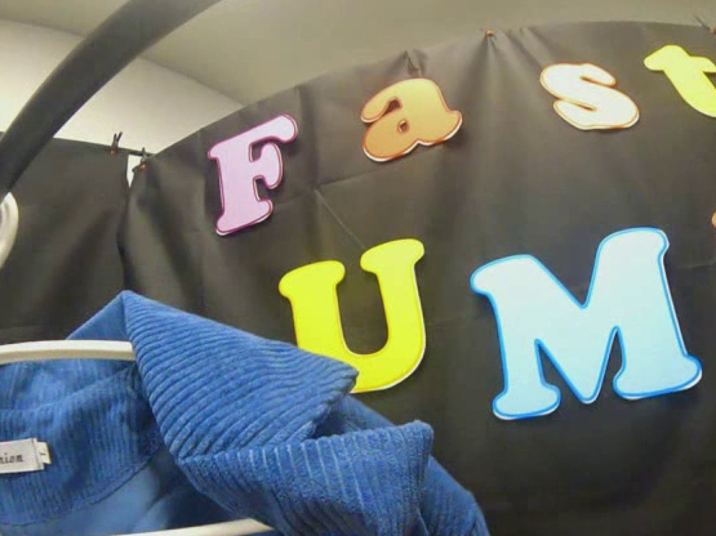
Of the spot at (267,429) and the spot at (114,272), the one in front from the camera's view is the spot at (267,429).
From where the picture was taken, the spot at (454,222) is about 76.6 centimeters away.
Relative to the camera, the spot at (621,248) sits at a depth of 60.0 centimeters.
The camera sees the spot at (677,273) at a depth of 54.4 centimeters.
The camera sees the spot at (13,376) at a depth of 13.3 centimeters.
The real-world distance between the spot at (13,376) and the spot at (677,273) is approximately 80.6 centimeters.
